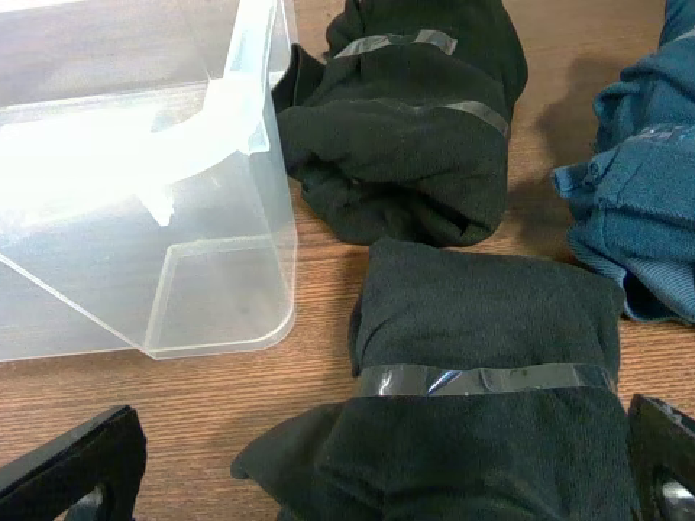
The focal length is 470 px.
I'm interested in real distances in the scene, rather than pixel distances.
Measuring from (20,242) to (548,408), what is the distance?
190 millimetres

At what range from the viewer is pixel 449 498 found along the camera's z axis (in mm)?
146

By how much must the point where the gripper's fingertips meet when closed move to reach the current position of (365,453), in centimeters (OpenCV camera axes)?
(0.3, 3.0, 6.1)

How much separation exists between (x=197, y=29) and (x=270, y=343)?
23.0 centimetres

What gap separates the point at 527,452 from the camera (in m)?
0.154

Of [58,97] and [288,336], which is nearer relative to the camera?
[288,336]

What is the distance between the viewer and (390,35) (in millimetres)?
295

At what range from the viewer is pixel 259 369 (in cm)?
23.4

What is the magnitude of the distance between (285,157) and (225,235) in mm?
85

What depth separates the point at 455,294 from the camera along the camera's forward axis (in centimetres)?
19.7

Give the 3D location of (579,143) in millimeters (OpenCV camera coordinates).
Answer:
(153, -76, 301)

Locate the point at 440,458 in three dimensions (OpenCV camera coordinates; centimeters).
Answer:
(3.1, 6.5, 15.4)

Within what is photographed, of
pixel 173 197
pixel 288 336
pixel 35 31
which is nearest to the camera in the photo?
pixel 173 197

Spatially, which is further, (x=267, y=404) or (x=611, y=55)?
(x=611, y=55)

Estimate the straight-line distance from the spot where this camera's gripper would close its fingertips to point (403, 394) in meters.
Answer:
0.081

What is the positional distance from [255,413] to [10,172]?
5.45 inches

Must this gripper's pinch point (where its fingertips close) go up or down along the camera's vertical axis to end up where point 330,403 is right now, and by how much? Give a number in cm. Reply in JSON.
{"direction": "down", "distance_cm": 3.2}

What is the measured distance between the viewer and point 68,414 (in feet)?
0.765

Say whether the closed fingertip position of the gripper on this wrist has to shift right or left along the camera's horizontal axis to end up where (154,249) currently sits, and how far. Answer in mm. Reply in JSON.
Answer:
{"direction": "left", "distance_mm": 73}

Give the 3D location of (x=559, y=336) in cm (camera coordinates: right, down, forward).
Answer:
(8.3, 3.0, 18.0)

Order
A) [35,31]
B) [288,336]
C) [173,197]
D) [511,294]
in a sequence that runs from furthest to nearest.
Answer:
[35,31]
[288,336]
[511,294]
[173,197]

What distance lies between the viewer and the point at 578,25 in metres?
0.387

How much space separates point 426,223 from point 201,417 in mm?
144

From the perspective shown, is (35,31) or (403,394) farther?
(35,31)

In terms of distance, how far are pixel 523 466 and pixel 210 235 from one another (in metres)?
0.132

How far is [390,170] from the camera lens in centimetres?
22.5

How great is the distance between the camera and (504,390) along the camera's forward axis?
0.558ft
